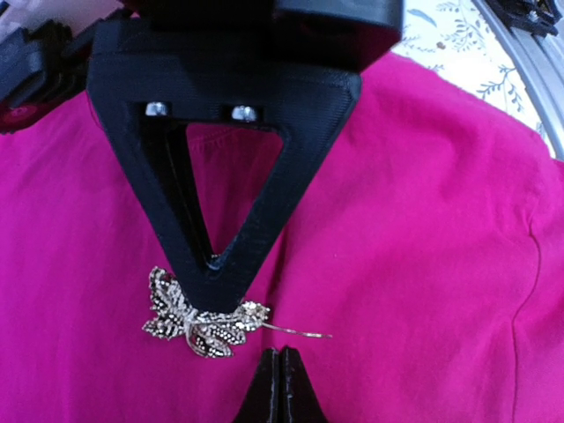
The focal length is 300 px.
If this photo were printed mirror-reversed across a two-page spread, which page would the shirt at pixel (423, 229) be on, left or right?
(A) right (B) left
(B) left
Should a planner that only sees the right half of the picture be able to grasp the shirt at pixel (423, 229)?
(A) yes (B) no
(A) yes
